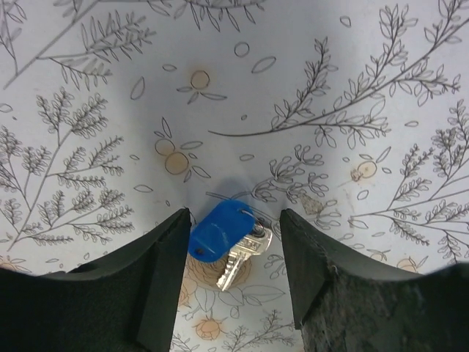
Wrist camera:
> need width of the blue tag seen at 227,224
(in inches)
0.8 in
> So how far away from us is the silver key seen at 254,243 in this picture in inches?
6.3 in
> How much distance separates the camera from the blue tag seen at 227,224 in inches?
5.8 in
